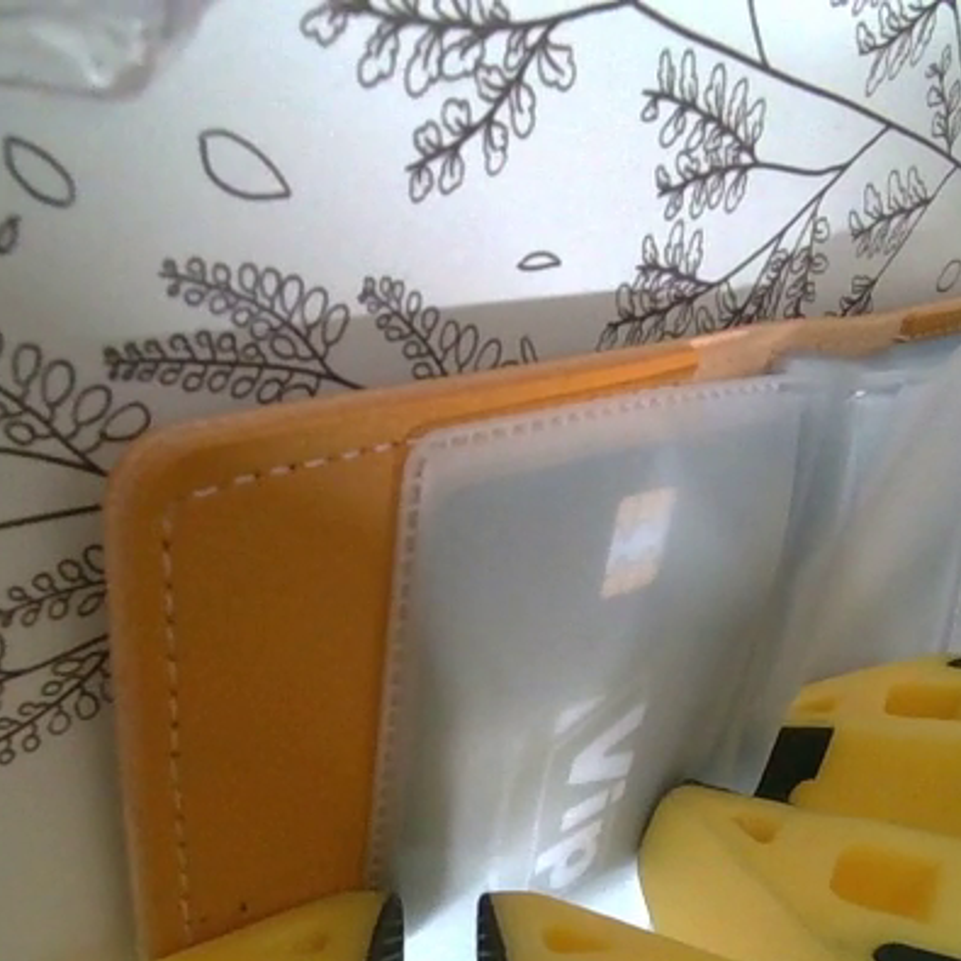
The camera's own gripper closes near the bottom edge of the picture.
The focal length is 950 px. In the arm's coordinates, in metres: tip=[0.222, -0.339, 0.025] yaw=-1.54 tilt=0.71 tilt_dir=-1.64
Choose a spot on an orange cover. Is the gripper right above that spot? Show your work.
Orange cover: pixel (251, 521)
Going straight down, the gripper lands at: (415, 912)
Error right in the image ≈ -0.013 m
Error up in the image ≈ 0.047 m
Image right, in the arm's axes = (cos(yaw), sin(yaw)) = (cos(-1.54), sin(-1.54)) = (0.031, -1.000)
Image up, in the arm's axes = (-sin(yaw), cos(yaw)) = (1.000, 0.031)
Move = error right * image right + error up * image up = -0.013 * (0.031, -1.000) + 0.047 * (1.000, 0.031) = (0.047, 0.014) m
New position = tip + move = (0.222, -0.339) + (0.047, 0.014) = (0.269, -0.325) m
Distance to move = sqrt(0.047^2 + 0.014^2) = 0.049 m
Lined up (within 0.02 m)? 0.049 >= 0.02, so no
